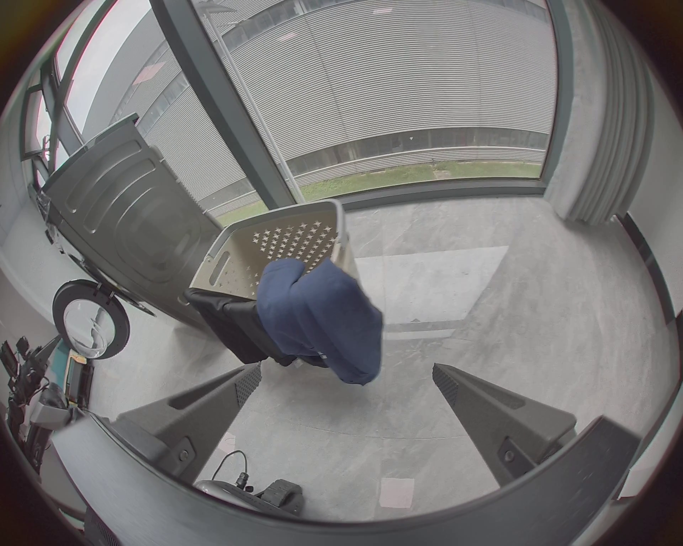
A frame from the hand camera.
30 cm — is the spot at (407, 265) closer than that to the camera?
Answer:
no
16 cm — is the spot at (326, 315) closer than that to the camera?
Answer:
no
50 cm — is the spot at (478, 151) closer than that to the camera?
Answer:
no
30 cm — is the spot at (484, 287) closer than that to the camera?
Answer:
no
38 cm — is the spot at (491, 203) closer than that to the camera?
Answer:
no
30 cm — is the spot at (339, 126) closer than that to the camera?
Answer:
no
